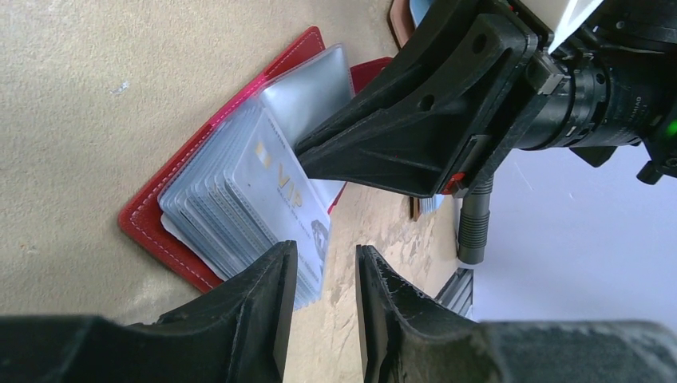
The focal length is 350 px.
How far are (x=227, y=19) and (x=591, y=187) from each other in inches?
24.89

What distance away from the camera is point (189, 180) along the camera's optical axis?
133 millimetres

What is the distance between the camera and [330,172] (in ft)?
0.651

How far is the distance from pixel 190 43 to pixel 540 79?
5.82 inches

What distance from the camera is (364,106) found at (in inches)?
7.33

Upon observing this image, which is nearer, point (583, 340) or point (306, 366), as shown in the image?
point (583, 340)

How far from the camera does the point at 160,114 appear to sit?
138mm

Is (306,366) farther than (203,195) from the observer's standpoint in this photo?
Yes

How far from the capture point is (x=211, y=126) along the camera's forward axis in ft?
0.519

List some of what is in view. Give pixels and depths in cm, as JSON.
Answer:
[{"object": "little", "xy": [323, 260], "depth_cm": 20.2}]

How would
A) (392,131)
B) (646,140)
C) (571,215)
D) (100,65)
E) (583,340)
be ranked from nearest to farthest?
(583,340) → (100,65) → (392,131) → (646,140) → (571,215)

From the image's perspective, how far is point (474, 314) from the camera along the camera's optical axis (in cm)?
71.0

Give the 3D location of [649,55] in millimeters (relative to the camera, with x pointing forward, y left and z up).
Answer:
(186, -168, 75)

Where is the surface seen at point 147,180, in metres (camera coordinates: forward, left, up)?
(0.135, 0.078, 0.005)

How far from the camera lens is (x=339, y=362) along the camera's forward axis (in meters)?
0.272

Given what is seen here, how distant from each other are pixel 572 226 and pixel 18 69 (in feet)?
2.326

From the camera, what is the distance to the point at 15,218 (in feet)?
0.335

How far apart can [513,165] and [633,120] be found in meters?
0.466
